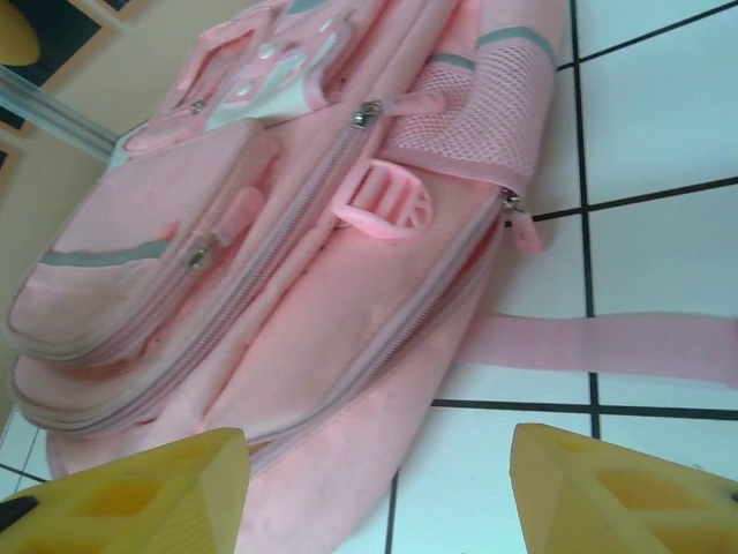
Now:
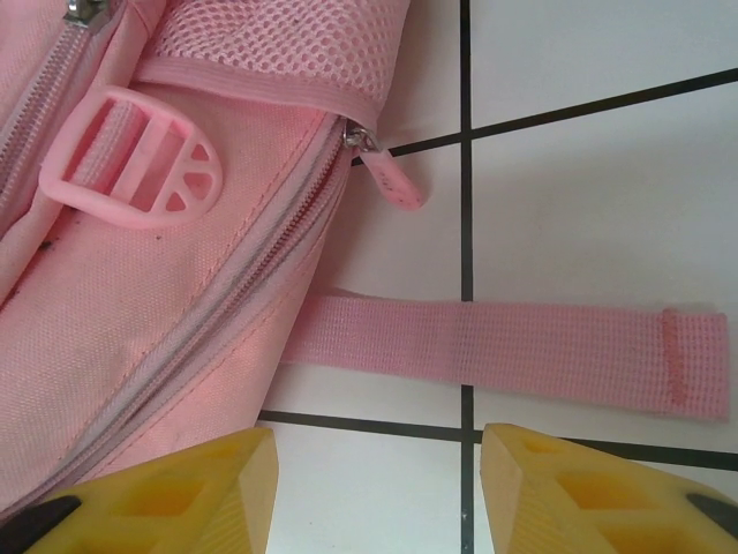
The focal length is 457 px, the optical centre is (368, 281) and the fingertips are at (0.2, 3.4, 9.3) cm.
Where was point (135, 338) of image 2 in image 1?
[376, 311]
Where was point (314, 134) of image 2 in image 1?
[487, 195]
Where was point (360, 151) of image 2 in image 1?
[512, 214]
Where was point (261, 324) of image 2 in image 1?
[448, 325]
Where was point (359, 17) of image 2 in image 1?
[521, 131]
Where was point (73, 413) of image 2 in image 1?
[334, 359]
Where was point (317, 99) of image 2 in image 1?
[491, 177]
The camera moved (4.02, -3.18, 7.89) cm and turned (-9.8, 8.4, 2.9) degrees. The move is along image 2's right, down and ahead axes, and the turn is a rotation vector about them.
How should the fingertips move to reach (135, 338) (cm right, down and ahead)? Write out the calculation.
In image 1: (376, 311)
Lens distortion: small
With the camera's turn undone = (376, 311) rotated by (9.8, -8.4, -2.9) degrees = (308, 234)
Parallax in x = 308 - 135 = 173 px
Pixels from centre = 308 - 368 = -60 px
Depth = (focal length × move right - pixels from centre × move ahead) / parallax = (457 × 4.02 - (-60) × 7.89) / 173 = (1837.14 - (-473.4)) / 173 = 2310.54 / 173 = 13.4 cm
Right of the camera = (x - centre x) × depth / focal length = (135 - 368) × 13.4 / 457 = -6.8 cm
Down from the camera = (y - centre y) × depth / focal length = (338 - 281) × 13.4 / 457 = 1.7 cm
From the fingertips = (right, down, depth) - fingertips = (-6.8, 1.7, 13.4) - (0.2, 3.4, 9.3) = (-7.0, -1.7, 4.1) cm
Between the fingers? no
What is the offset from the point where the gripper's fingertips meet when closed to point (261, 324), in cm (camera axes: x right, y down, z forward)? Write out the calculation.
In image 1: (448, 325)
Lens distortion: small
With the camera's turn undone = (448, 325) rotated by (9.8, -8.4, -2.9) degrees = (380, 244)
Parallax in x = 380 - 261 = 119 px
Pixels from centre = 380 - 368 = 12 px
Depth = (focal length × move right - pixels from centre × move ahead) / parallax = (457 × 4.02 - 12 × 7.89) / 119 = (1837.14 - 94.68) / 119 = 1742.46 / 119 = 14.6 cm
Right of the camera = (x - centre x) × depth / focal length = (261 - 368) × 14.6 / 457 = -3.4 cm
Down from the camera = (y - centre y) × depth / focal length = (324 - 281) × 14.6 / 457 = 1.4 cm
From the fingertips = (right, down, depth) - fingertips = (-3.4, 1.4, 14.6) - (0.2, 3.4, 9.3) = (-3.6, -2.0, 5.3) cm
Between the fingers? no
